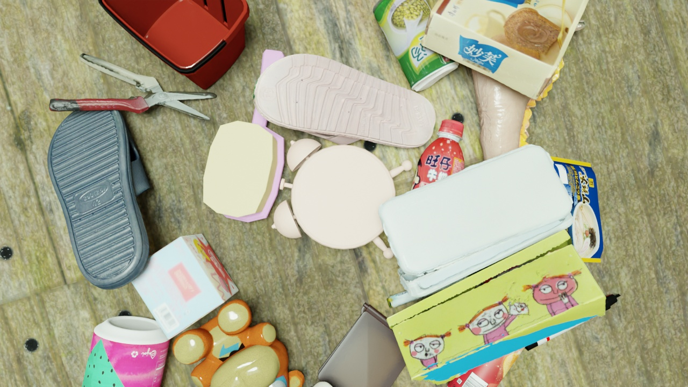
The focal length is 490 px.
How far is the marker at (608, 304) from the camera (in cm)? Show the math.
Edges: (528, 350), (618, 294)
Physical span across the line of sight ~ 14.1 cm
Span in pixels = sqrt((618 - 528)**2 + (350 - 294)**2) = 106 px
Distance from the camera = focal length * physical span / span in pixels = 490 * 14.1 / 106 = 65.2 cm
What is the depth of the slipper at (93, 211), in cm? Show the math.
Edges: (75, 111), (128, 283)
Physical span across the line of sight ~ 22.2 cm
Span in pixels = sqrt((128 - 75)**2 + (283 - 111)**2) = 180 px
Distance from the camera = focal length * physical span / span in pixels = 490 * 22.2 / 180 = 60.4 cm
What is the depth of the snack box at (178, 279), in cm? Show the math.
Edges: (147, 307), (218, 259)
Physical span across the line of sight ~ 10.6 cm
Span in pixels = sqrt((218 - 147)**2 + (307 - 259)**2) = 86 px
Distance from the camera = focal length * physical span / span in pixels = 490 * 10.6 / 86 = 60.4 cm
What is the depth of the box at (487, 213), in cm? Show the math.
Edges: (393, 253), (559, 178)
Physical span across the line of sight ~ 21.6 cm
Span in pixels = sqrt((559 - 393)**2 + (253 - 178)**2) = 182 px
Distance from the camera = focal length * physical span / span in pixels = 490 * 21.6 / 182 = 58.2 cm
